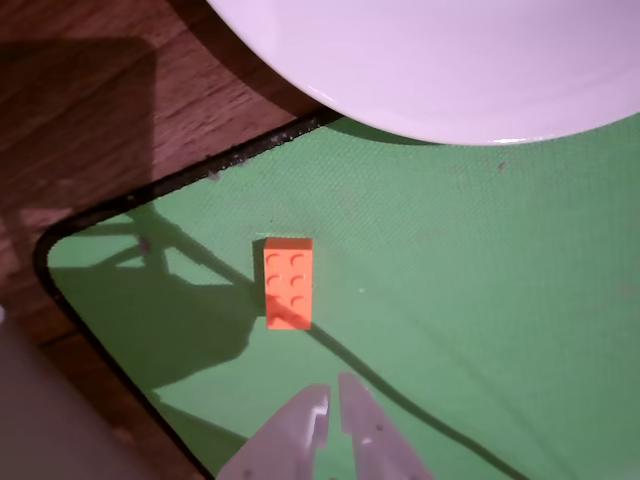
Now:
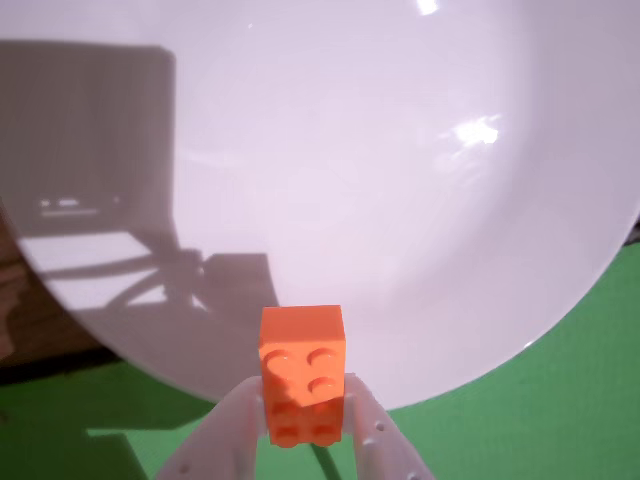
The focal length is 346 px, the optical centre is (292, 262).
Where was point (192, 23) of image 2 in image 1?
out of view
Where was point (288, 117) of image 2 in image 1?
out of view
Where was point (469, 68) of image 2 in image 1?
out of view
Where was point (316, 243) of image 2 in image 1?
out of view
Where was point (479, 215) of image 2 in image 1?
out of view
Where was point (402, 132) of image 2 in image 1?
out of view
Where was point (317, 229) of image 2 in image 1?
out of view
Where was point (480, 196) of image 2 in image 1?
out of view
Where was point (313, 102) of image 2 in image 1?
out of view
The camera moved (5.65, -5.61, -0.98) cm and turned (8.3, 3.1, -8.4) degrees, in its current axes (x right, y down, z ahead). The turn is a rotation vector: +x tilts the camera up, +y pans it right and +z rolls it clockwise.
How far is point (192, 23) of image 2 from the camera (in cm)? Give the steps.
Same point in image 1: out of view, so can't triangulate
Estimated depth ≈ 11.8 cm
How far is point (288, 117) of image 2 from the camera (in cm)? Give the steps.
Same point in image 1: out of view, so can't triangulate
Estimated depth ≈ 12.3 cm
